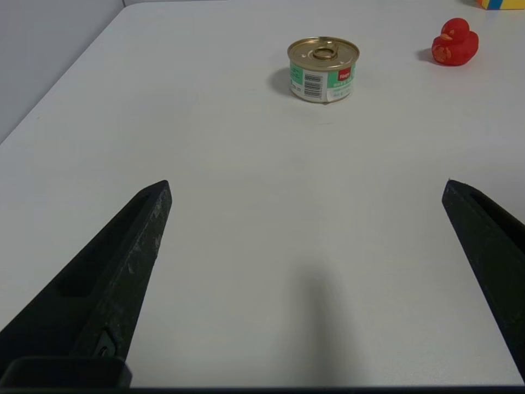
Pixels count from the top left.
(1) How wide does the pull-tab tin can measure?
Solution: That'd be about 6.0 cm.
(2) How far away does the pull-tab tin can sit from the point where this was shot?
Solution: About 31.5 cm from the camera.
